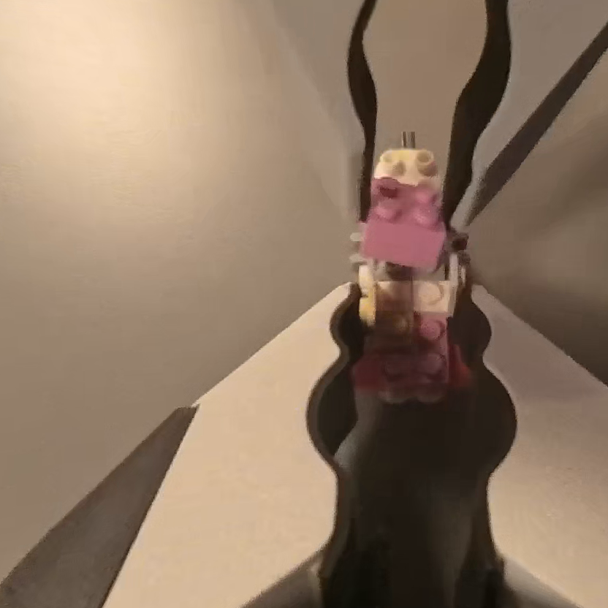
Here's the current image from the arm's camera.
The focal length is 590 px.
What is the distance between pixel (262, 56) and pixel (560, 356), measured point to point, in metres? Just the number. 0.140
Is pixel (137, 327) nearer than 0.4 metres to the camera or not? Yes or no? Yes
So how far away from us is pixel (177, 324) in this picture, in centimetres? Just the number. 16.2
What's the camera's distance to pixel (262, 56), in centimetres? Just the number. 19.5
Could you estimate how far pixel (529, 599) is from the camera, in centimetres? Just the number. 6.2
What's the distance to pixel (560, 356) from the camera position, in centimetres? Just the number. 9.9
